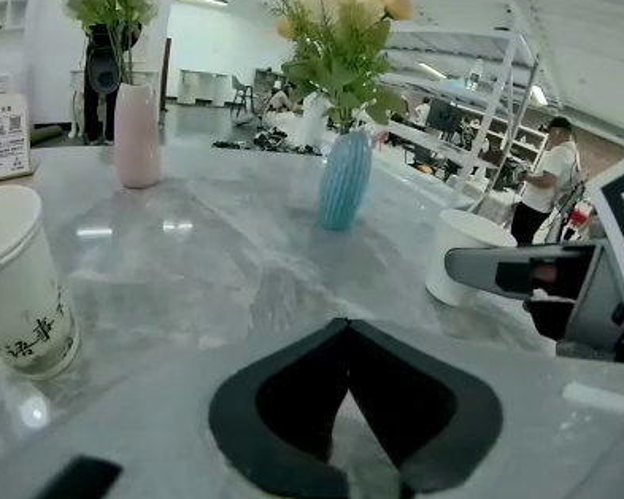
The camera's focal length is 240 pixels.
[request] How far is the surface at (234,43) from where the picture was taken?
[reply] 3.70 meters
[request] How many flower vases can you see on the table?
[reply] Two vases
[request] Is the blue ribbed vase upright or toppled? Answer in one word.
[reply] Upright
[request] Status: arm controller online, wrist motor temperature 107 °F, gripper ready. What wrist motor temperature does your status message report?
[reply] 107 °F
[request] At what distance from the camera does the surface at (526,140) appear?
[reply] 3.64 meters
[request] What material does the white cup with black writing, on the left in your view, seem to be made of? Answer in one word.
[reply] Paper
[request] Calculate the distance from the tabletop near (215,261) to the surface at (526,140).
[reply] 6.30 meters
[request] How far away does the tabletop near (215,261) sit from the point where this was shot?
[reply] 0.22 meters
